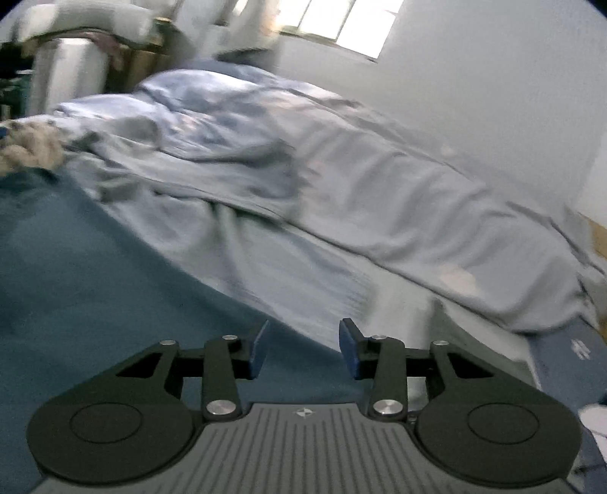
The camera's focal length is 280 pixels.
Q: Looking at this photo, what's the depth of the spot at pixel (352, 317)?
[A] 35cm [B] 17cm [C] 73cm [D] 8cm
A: [A]
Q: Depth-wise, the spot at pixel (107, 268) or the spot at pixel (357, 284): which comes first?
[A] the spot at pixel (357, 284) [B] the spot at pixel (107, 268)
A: [B]
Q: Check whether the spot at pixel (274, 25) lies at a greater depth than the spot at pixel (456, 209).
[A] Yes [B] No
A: [A]
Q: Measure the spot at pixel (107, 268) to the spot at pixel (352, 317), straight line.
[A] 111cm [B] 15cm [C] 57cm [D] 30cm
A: [D]
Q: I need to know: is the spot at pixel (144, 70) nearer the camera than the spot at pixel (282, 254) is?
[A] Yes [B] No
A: [B]
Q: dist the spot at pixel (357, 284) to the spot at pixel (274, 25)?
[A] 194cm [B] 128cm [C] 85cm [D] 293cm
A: [B]
